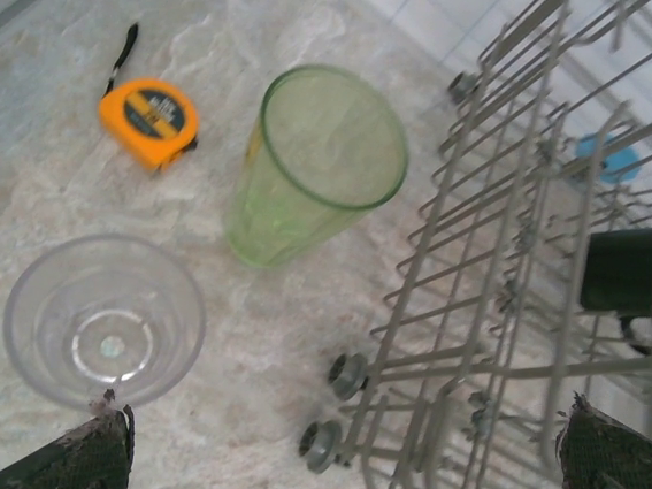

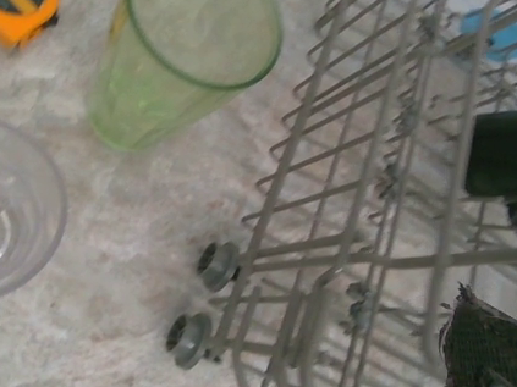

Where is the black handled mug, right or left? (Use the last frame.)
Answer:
right
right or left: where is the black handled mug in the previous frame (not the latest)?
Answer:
right
